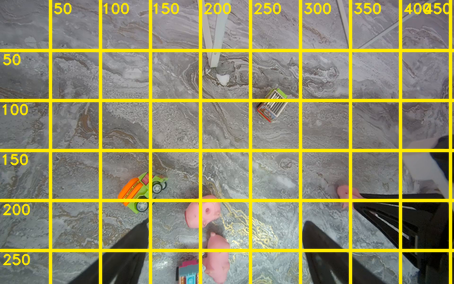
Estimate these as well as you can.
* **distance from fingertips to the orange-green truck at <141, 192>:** 13.1 cm
